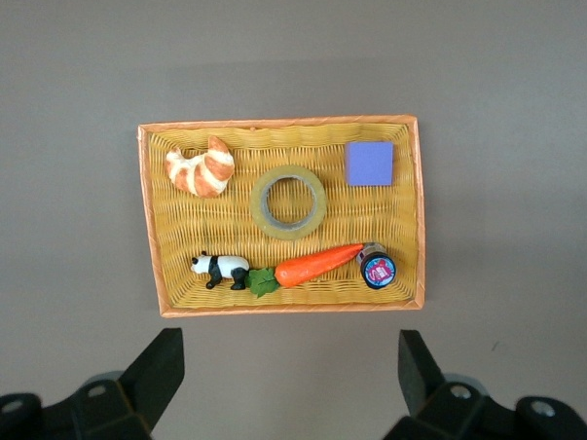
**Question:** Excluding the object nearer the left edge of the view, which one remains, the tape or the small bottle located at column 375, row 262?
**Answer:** the small bottle

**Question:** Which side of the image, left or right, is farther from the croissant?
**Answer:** right

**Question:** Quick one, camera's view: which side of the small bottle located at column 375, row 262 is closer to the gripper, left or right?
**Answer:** left

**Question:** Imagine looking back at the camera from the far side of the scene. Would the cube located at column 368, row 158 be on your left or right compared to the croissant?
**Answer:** left

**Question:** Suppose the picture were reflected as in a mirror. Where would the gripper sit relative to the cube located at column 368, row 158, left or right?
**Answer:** right

